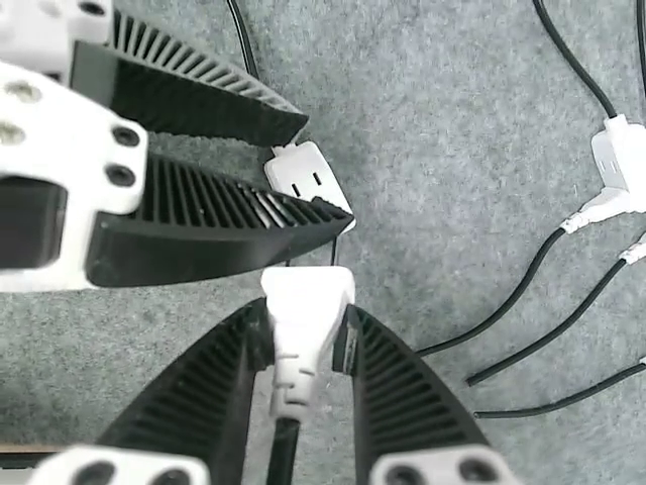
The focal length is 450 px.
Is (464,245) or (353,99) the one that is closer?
(353,99)

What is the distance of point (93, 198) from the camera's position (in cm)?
8.0

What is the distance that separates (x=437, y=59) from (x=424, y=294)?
0.14 meters

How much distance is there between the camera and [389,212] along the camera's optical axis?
26.0 cm

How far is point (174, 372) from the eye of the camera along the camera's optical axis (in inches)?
3.62

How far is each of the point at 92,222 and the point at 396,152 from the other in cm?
19.8

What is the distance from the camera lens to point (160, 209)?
92 millimetres

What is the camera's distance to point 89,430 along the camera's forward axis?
23.7 centimetres

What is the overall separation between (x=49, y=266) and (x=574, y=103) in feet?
0.97

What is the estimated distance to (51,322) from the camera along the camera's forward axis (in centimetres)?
22.6

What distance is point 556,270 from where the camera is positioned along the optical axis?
0.29 m

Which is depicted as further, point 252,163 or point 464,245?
point 464,245

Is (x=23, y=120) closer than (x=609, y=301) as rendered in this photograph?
Yes

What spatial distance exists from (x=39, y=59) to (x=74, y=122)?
0.080 ft

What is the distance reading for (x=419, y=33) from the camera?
0.25 m

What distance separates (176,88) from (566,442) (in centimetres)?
33.1

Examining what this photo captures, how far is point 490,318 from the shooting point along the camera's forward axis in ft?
0.93

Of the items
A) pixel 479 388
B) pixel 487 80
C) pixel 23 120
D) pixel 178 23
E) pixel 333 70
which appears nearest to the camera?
pixel 23 120

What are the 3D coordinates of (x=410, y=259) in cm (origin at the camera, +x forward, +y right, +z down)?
(26.7, 4.6, 1.0)

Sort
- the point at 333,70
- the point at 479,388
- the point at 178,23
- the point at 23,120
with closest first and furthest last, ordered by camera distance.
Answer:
the point at 23,120
the point at 178,23
the point at 333,70
the point at 479,388

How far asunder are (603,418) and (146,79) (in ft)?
1.16

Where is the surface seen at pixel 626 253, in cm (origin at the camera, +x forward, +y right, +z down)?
(29.7, 19.1, 0.7)

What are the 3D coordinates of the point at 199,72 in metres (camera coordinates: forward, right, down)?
(0.126, -0.037, -0.047)
